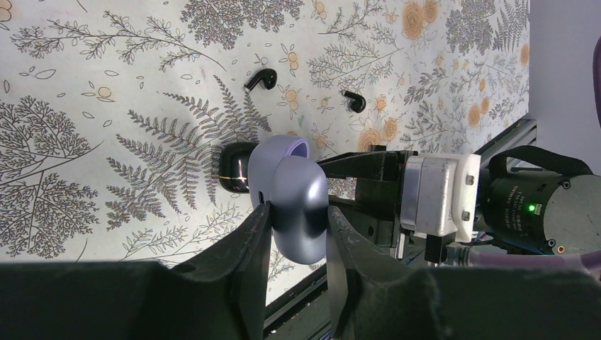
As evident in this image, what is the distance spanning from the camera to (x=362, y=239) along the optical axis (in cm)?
10.0

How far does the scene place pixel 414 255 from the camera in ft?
1.509

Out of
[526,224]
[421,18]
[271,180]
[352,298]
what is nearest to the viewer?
[352,298]

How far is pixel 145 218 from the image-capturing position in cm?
23.9

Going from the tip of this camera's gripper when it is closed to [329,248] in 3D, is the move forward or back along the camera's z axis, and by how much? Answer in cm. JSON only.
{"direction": "back", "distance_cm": 3.8}

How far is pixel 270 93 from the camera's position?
0.940ft

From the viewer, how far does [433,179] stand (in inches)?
6.41

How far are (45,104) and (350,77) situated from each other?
27.2 cm

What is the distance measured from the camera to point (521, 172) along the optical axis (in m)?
0.218

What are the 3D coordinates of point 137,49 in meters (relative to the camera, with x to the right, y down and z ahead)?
(-0.119, -0.090, 0.218)

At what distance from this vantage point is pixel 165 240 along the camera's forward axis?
0.251 metres

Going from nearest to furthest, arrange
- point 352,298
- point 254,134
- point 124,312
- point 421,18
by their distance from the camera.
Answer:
point 124,312 < point 352,298 < point 254,134 < point 421,18

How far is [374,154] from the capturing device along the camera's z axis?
0.225m

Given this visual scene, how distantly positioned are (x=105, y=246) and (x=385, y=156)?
216 millimetres

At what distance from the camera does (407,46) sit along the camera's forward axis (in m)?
0.390

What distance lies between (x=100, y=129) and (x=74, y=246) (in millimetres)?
85

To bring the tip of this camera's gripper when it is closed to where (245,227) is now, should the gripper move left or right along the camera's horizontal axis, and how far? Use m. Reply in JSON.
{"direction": "left", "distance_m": 0.018}

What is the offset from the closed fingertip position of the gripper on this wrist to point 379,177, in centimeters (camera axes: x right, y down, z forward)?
(5.8, -1.6, 6.8)

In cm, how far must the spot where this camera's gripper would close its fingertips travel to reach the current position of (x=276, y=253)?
18.3

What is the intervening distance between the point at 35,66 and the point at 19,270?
219 mm

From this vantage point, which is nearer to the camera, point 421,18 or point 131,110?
point 131,110

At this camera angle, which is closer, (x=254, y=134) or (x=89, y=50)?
(x=89, y=50)

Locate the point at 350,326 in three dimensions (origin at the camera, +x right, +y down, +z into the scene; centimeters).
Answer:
(1.0, 3.3, 6.5)

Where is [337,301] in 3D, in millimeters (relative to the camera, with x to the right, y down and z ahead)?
(10, 36, 85)

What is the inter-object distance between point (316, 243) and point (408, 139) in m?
0.318

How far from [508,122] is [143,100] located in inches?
25.65

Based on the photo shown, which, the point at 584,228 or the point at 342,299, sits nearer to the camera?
the point at 342,299
